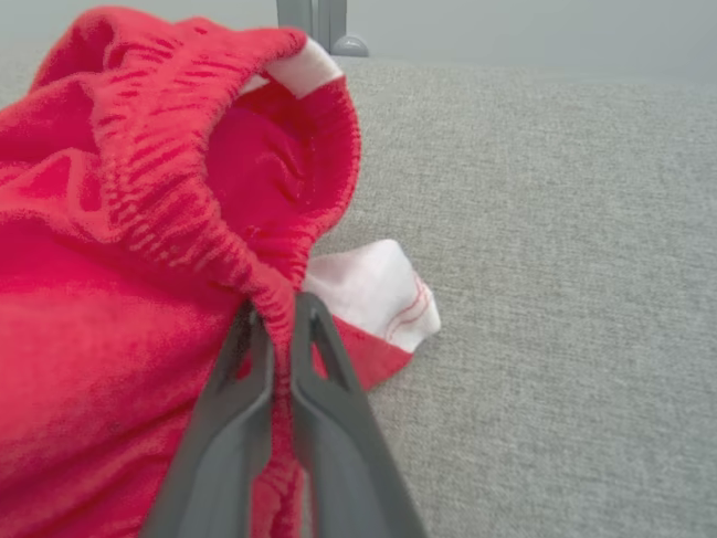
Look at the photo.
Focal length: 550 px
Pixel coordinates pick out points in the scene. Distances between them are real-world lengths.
| the spot at pixel <438, 210> → the spot at pixel <246, 21> length | 48 cm. |
| the spot at pixel <541, 41> → the spot at pixel <571, 28> length | 3 cm. |
| the spot at pixel <526, 16> → the spot at pixel <60, 399> length | 57 cm. |
| nearest to cam (the spot at pixel <60, 399>|the spot at pixel <438, 210>) | The spot at pixel <60, 399>. |
| closer to camera (the spot at pixel <31, 257> vs the spot at pixel <246, 21>) | The spot at pixel <31, 257>. |
| lens-to-spot at pixel <541, 41> distance | 57 cm. |
| the spot at pixel <526, 16> range from camera | 55 cm. |
